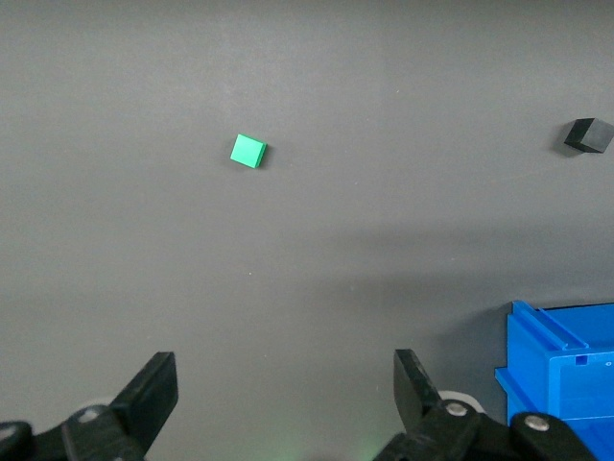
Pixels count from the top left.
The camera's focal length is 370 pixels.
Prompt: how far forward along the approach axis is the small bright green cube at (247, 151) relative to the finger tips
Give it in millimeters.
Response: About 350 millimeters.

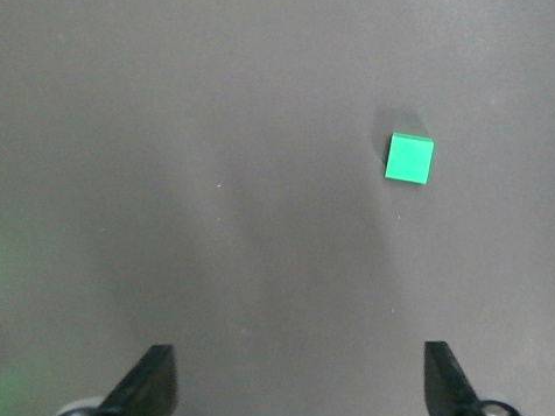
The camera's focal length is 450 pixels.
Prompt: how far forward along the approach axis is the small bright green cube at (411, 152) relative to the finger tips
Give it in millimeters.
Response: About 223 millimeters.

